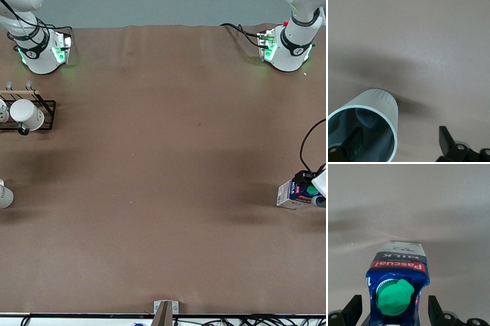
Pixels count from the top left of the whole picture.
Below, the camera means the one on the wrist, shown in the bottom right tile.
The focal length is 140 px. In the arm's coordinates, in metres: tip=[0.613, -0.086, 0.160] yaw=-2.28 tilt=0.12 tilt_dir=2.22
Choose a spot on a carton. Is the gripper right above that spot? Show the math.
Carton: at (399, 273)
Where the gripper would land: (394, 305)
Gap right in the picture ≈ 0.008 m
Gap up in the picture ≈ 0.050 m
Picture right, in the arm's axes = (cos(yaw), sin(yaw)) = (cos(-2.28), sin(-2.28)) = (-0.651, -0.759)
Picture up, in the arm's axes = (-sin(yaw), cos(yaw)) = (0.759, -0.651)
Move = gap right · picture right + gap up · picture up = 0.008 · (-0.651, -0.759) + 0.050 · (0.759, -0.651) = (0.033, -0.039) m
Target = tip + move = (0.613, -0.086) + (0.033, -0.039) = (0.646, -0.125) m
Length of the move = √(0.033² + (-0.039)²) = 0.051 m
Lined up (within 0.02 m)? 0.051 ≥ 0.02, so no
